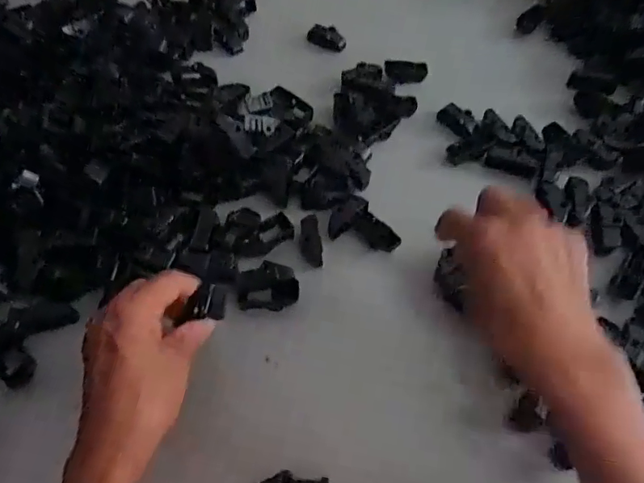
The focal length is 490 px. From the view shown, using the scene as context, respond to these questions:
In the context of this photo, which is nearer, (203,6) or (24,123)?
(24,123)

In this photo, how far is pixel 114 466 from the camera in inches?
10.18

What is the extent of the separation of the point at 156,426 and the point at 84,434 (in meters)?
0.042

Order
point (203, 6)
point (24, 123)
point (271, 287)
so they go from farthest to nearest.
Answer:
1. point (203, 6)
2. point (24, 123)
3. point (271, 287)

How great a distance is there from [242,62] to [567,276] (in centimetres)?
41.4

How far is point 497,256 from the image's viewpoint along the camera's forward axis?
29.3 cm

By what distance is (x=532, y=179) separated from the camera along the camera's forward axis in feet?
1.467

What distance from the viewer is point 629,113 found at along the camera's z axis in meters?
0.483

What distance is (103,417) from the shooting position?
0.879 ft

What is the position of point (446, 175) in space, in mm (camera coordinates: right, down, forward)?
(115, -61, 454)

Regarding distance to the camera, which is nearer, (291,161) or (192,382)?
(192,382)

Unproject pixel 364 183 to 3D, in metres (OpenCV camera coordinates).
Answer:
(0.039, -0.054, 0.453)

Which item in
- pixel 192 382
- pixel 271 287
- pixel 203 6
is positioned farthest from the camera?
pixel 203 6

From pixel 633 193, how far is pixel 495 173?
4.58 inches

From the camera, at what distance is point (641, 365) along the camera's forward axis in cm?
35.5

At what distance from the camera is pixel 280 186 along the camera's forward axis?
1.487 feet

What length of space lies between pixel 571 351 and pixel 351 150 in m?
0.272

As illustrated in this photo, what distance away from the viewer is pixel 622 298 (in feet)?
1.274

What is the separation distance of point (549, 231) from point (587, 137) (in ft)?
0.757

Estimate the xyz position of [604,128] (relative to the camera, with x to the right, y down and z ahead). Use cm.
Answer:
(27.2, -10.9, 47.6)

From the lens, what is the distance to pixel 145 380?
273 mm

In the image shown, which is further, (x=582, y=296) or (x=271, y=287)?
(x=271, y=287)

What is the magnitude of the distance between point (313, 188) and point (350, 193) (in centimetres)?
3.4
